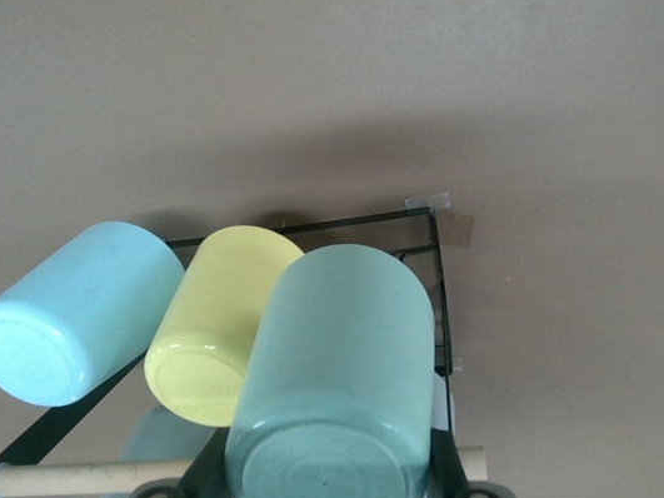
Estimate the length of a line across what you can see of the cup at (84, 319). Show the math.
True size ≈ 6.2 cm
Opposite edges: (41, 264), (121, 367)
Size in pixels = √((121 - 41)² + (367 - 264)²) = 130 px
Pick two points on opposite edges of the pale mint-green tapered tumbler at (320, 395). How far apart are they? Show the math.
True size ≈ 5.3 cm
Opposite edges: (244, 388), (431, 407)
Size in pixels = √((431 - 244)² + (407 - 388)²) = 188 px
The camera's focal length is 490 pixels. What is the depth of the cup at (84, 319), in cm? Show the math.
Distance from the camera = focal length · true size / size in pixels = 490 · 6.2 / 130 = 23.4 cm
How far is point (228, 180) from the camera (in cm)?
33.8
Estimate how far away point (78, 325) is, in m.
0.215
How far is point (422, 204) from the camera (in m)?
0.332
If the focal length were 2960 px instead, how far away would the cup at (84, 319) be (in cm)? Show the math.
Distance from the camera = focal length · true size / size in pixels = 2960 · 6.2 / 130 = 141.2 cm
